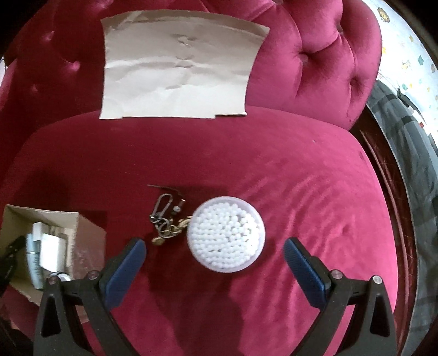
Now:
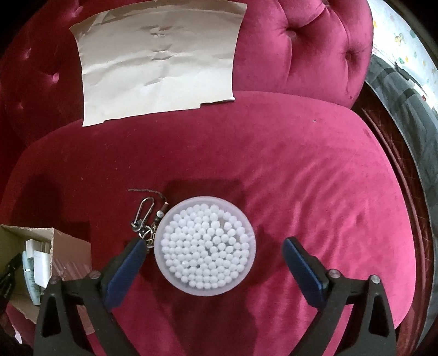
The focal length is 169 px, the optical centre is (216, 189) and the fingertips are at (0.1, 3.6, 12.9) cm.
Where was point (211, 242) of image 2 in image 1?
[231, 232]
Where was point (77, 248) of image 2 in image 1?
[95, 234]
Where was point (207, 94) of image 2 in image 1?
[221, 106]
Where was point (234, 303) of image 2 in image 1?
[236, 290]
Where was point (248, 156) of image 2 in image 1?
[255, 167]
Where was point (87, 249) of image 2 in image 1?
[103, 237]
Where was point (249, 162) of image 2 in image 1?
[256, 172]
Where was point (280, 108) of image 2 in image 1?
[286, 127]
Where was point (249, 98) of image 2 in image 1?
[260, 115]
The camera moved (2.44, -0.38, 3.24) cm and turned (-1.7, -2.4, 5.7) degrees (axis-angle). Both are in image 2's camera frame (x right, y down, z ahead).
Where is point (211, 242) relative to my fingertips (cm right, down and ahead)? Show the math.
Match in image 1: (231, 232)
Lens distortion: small
Without the rotation = (231, 232) rotated by (1.7, 2.4, -5.7) degrees = (242, 225)
Shift in x = 242 - 211 = 31 px
Pixels from centre = 242 - 216 = 26 px
Depth = (focal length · move right - pixels from centre · move ahead) / shift = (169 · 2.44 - 26 · 3.24) / 31 = (412.36 - 84.24) / 31 = 328.12 / 31 = 10.6 cm
Right of the camera = (x - centre x) · depth / focal length = (211 - 216) · 10.6 / 169 = -0.3 cm
Down from the camera = (y - centre y) · depth / focal length = (242 - 189) · 10.6 / 169 = 3.3 cm
Offset = (right, down, depth) - fingertips = (-0.3, 3.3, 10.6) - (0.1, 3.6, 12.9) = (-0.4, -0.3, -2.3) cm
If I closed now, would that point be between the fingertips? yes
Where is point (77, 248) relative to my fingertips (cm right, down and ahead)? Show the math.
Match in image 1: (95, 234)
Lens distortion: too large to triangulate
Depth by eye ≈ 13.4 cm
Right of the camera ≈ -15.6 cm
Down from the camera ≈ 6.7 cm
Offset = (right, down, depth) - fingertips = (-15.6, 6.7, 13.4) - (0.1, 3.6, 12.9) = (-15.7, 3.1, 0.5) cm
If I closed now, would that point be between the fingertips? no
